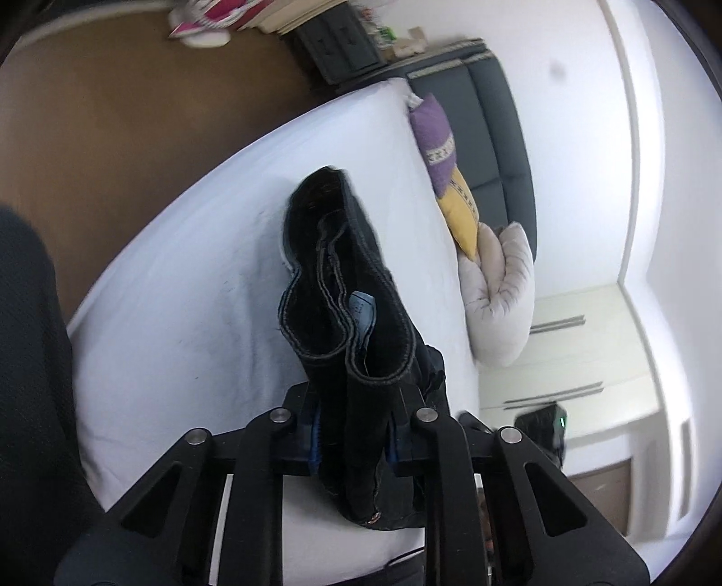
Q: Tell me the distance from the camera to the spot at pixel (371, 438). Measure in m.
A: 0.09 metres
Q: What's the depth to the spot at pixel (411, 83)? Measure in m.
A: 1.49 metres
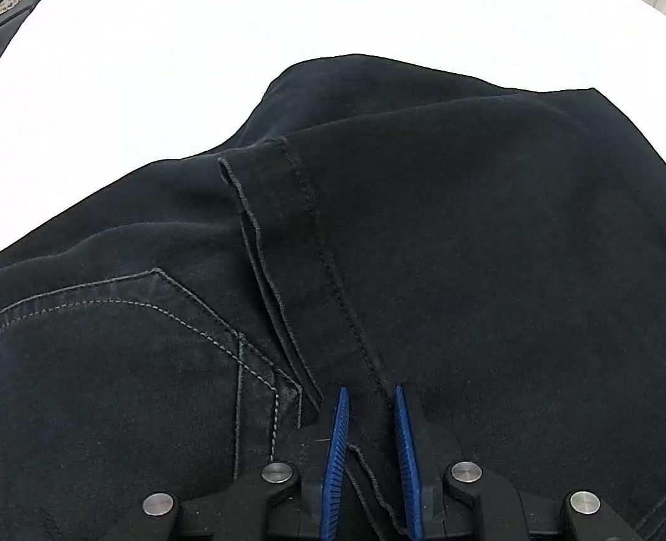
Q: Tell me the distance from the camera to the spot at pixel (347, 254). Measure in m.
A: 0.15 metres
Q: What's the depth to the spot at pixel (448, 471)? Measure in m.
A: 0.08 metres
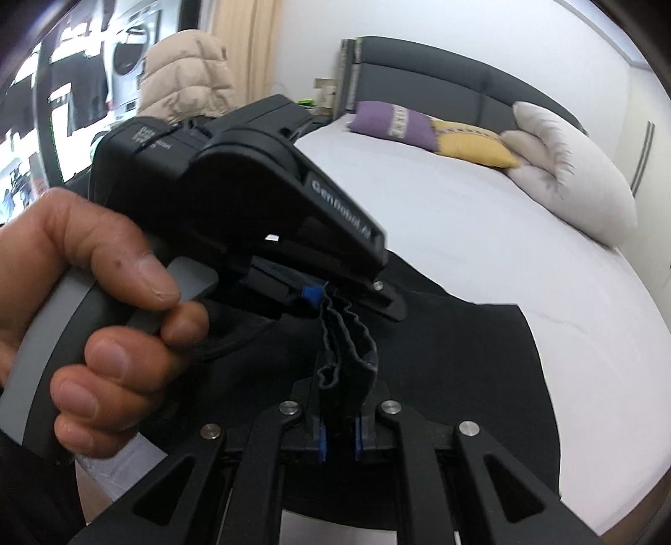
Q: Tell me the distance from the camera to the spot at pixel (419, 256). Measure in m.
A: 0.34 metres
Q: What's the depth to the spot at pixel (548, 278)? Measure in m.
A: 0.37 metres
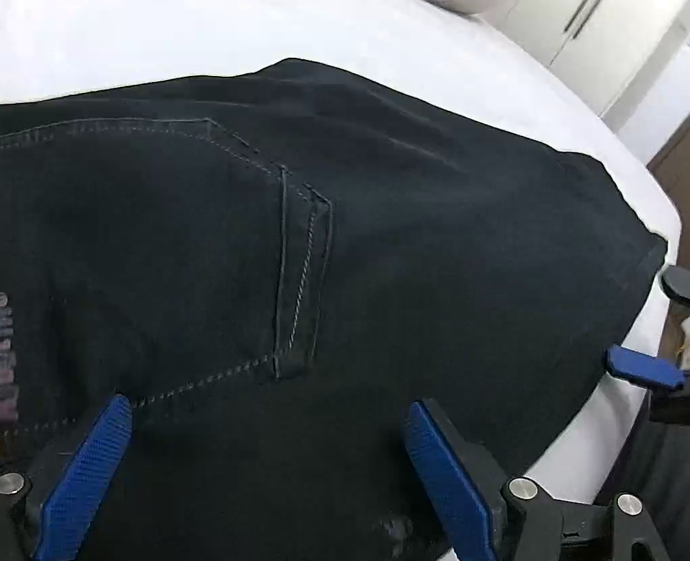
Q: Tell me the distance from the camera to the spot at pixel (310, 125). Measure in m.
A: 0.21 metres
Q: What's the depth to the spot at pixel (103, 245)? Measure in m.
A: 0.12 metres
